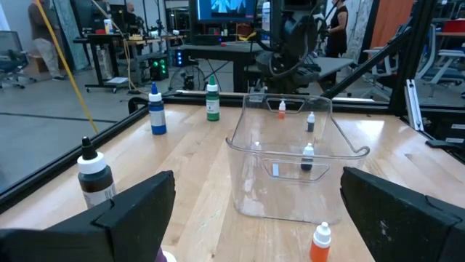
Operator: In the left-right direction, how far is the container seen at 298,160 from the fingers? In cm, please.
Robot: right 5.6 cm
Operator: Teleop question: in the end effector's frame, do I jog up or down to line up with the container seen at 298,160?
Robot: down
